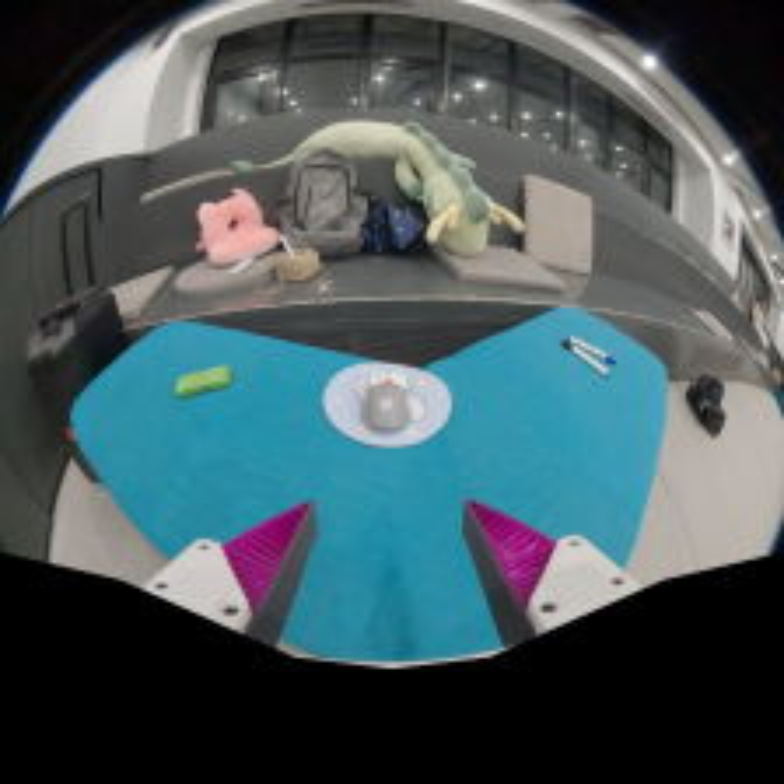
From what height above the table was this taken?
Approx. 32.6 cm.
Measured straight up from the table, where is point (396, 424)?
Approx. 2.0 cm.
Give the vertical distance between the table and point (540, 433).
Approx. 0.0 cm.
